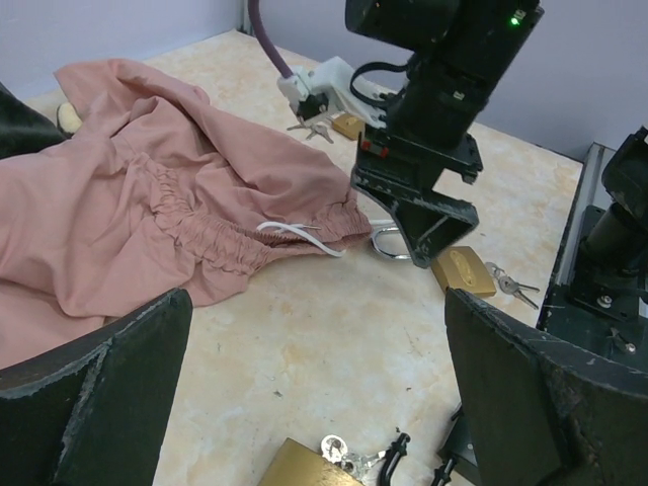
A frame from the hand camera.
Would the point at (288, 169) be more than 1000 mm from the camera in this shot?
no
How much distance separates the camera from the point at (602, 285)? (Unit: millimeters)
467 mm
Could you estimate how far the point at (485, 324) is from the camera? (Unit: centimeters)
11.4 cm
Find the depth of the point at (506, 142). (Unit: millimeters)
704 mm
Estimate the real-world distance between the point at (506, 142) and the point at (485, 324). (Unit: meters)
0.667 m
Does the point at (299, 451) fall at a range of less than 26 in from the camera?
yes
